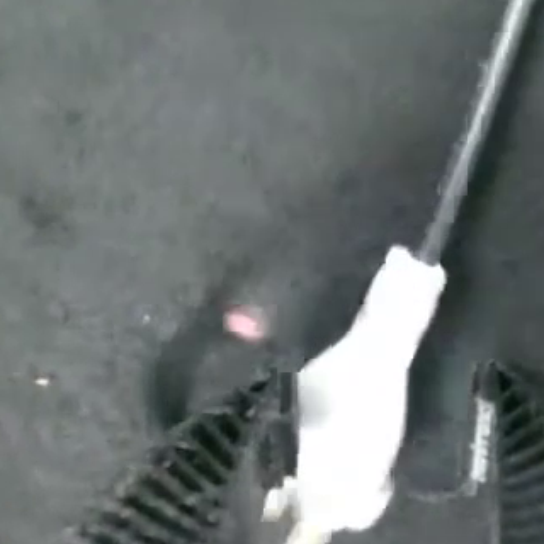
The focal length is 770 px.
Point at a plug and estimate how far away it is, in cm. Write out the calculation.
Pixel: (351, 407)
Endpoints: (298, 400), (405, 428)
Span in the image = √((405 - 298)² + (428 - 400)²) = 111 px
True span ≈ 1.7 cm
Depth = focal length × true span / span in the image = 770 × 1.7 / 111 = 11.8 cm
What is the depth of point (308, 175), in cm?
11.3
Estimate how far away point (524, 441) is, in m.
0.11
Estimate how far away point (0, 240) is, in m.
0.12
